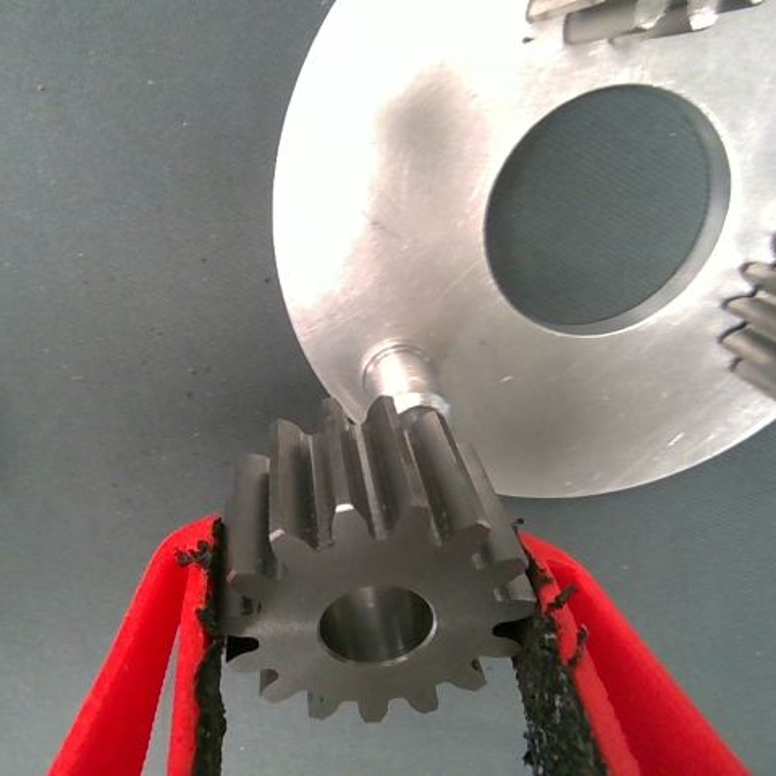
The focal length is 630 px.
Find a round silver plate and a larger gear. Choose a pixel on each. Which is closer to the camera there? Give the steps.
Round silver plate: at (417, 96), depth ~ 12.1 cm
Larger gear: at (375, 556), depth ~ 7.7 cm
Compare the depths: 7.7 < 12.1
Closer: larger gear
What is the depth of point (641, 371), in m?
0.15
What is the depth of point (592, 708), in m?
0.07
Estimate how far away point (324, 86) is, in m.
0.12
